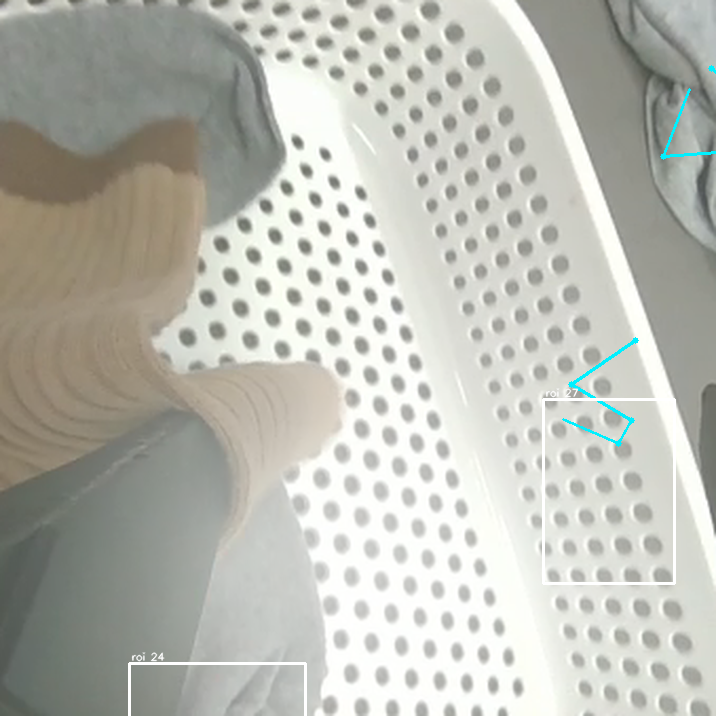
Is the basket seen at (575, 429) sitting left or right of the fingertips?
Right
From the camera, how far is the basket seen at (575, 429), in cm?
30 centimeters
